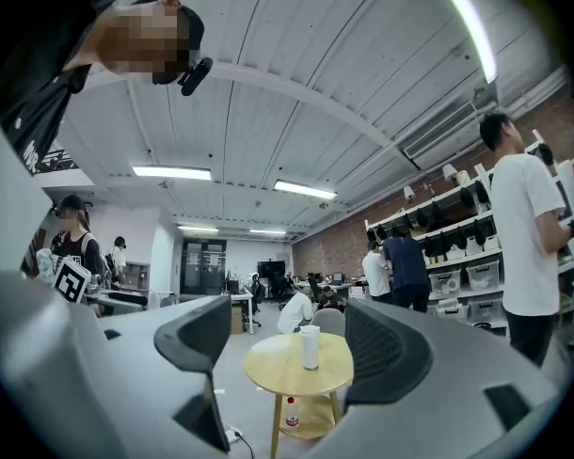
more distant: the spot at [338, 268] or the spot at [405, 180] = the spot at [338, 268]
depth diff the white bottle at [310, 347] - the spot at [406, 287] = -71 cm
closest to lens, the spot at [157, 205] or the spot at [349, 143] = the spot at [349, 143]
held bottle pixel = not in view
